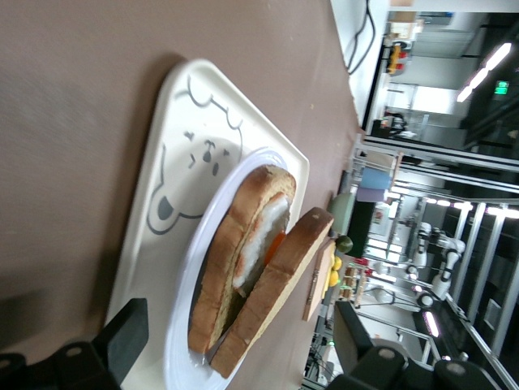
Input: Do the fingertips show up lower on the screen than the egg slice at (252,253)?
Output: yes
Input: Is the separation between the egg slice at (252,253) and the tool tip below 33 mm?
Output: no
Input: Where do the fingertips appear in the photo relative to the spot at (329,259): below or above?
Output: below
